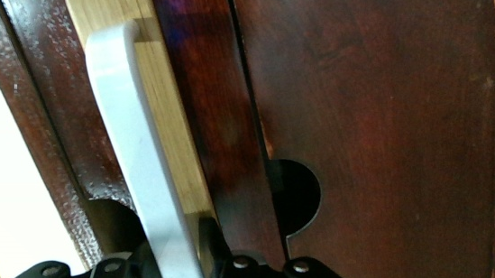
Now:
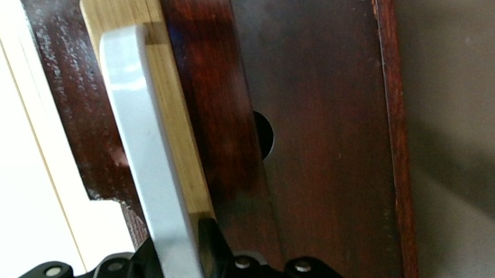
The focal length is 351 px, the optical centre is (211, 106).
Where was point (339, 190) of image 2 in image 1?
[412, 263]
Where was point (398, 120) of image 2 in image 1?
out of view
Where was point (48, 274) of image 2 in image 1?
on the gripper
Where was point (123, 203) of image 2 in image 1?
moved
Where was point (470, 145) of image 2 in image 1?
out of view
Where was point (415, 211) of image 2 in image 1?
out of view
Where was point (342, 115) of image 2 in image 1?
[426, 161]
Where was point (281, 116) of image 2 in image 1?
[334, 166]
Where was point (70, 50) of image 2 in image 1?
moved
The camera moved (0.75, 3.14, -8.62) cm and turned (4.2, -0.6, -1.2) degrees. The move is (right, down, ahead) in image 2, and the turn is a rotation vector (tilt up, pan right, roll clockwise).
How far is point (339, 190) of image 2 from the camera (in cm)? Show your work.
Match in image 1: (412, 263)
Lens distortion: small
Corrected for the turn = (412, 263) rotated by (-4.2, 0.6, 1.2) degrees = (421, 301)
Parallax in y = 301 - 190 = 111 px
Pixels from centre = 301 - 106 = 195 px
Depth = (focal length × move down - pixels from centre × move ahead) / parallax = (351 × 3.14 - 195 × (-8.62)) / 111 = (1102.14 - (-1680.9)) / 111 = 2783.04 / 111 = 25.1 cm
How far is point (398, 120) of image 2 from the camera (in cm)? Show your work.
Match in image 1: out of view, so can't triangulate
Depth by eye ≈ 24.0 cm
